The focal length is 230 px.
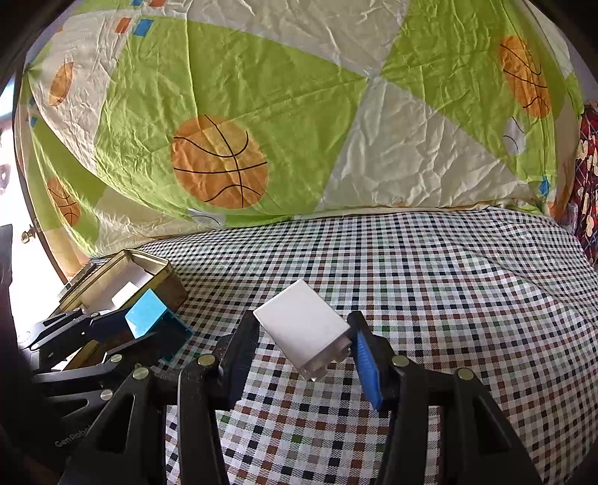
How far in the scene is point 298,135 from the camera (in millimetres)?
274

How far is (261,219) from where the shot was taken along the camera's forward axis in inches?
14.58

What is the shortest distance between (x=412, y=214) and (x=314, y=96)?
219 millimetres

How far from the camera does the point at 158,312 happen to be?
120mm

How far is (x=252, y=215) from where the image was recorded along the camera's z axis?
1.187 ft

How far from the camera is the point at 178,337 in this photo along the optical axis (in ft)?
0.414

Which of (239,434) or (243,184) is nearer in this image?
(239,434)

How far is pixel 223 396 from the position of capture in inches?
2.50

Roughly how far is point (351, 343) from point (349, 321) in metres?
0.011

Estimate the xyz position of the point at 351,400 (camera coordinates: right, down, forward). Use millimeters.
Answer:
(34, 98, 132)

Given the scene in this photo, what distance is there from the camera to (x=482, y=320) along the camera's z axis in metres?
0.152

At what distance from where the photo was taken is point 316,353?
0.301 feet

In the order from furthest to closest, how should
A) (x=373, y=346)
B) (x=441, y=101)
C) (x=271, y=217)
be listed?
(x=271, y=217), (x=441, y=101), (x=373, y=346)

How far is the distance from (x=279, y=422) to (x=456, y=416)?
12.0cm

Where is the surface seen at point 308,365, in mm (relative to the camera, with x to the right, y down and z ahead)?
(3, 47, 92)

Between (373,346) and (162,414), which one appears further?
(373,346)

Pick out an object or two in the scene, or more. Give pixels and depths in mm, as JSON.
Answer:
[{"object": "blue block", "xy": [148, 311], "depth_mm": 123}, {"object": "tin", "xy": [168, 277], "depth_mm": 233}, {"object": "white toy block", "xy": [304, 328], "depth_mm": 100}]

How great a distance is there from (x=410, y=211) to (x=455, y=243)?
0.332ft
